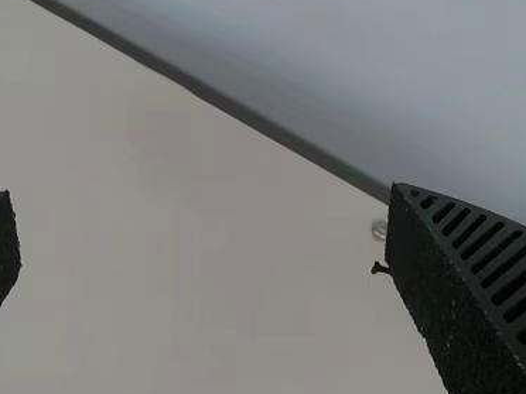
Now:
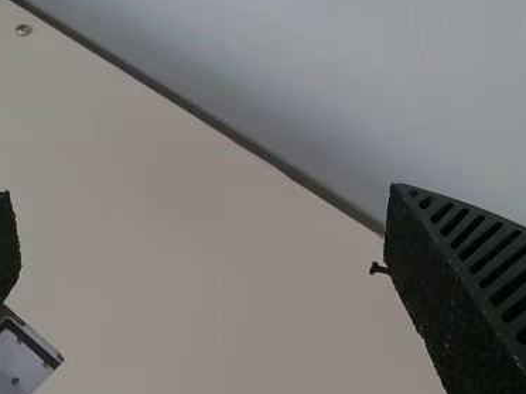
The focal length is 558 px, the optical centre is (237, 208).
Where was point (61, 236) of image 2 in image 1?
out of view
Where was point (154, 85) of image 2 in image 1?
[63, 10]
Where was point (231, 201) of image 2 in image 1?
[132, 123]
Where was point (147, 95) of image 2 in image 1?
[46, 19]
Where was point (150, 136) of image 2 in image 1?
[48, 61]
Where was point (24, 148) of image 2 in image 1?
out of view
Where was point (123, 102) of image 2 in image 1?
[20, 27]
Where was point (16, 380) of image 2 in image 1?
out of view
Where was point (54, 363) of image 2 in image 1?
out of view
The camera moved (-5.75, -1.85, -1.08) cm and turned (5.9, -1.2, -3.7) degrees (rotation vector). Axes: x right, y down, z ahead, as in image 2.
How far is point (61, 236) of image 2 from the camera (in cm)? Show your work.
Same point in image 1: out of view, so can't triangulate
Depth: about 37.9 cm
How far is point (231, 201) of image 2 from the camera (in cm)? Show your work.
Same point in image 1: (132, 123)
Lens distortion: small
Without the rotation = (132, 123) rotated by (-5.9, 1.2, 3.7) degrees = (149, 175)
Shift in x = 149 - 231 = -82 px
Pixels from centre = 149 - 237 = -88 px
Depth = (focal length * move right - pixels from centre * move ahead) / shift = (558 * (-5.75) - (-88) * (-1.08)) / (-82) = (-3208.5 - 95.04) / (-82) = -3303.54 / (-82) = 40.3 cm
